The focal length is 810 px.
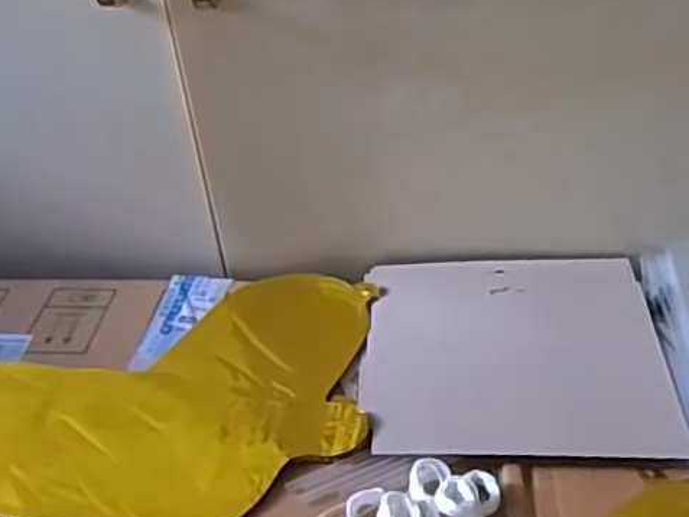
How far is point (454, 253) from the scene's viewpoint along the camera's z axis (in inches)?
29.04

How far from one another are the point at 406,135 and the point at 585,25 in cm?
17.5

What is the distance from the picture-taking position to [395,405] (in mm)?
534

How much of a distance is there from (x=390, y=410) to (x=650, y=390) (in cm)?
16.9

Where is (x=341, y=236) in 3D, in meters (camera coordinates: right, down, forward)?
(-0.003, -0.019, 0.710)

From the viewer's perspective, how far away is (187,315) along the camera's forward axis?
0.636 metres

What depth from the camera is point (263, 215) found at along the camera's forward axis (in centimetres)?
69.2

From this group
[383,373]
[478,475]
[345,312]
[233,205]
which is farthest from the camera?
[233,205]

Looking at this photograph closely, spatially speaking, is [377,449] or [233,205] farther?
[233,205]

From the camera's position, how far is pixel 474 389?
54.6cm

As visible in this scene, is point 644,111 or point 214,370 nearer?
point 214,370

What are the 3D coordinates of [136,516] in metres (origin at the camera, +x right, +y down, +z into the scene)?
(-0.125, 0.155, 0.483)

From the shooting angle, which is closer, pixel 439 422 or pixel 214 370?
pixel 439 422

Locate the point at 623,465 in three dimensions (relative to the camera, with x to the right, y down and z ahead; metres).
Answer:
(0.169, 0.126, 0.496)

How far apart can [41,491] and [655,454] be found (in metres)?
0.382

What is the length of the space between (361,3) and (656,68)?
0.825 ft

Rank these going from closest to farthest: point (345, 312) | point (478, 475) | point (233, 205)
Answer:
point (478, 475), point (345, 312), point (233, 205)

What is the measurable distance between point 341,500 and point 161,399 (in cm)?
15.2

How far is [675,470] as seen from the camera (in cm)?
49.7

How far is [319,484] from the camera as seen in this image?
1.625 ft

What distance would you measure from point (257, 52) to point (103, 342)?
0.879 ft

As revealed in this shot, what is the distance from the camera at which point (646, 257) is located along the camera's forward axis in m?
0.625

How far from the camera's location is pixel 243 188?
0.684 metres
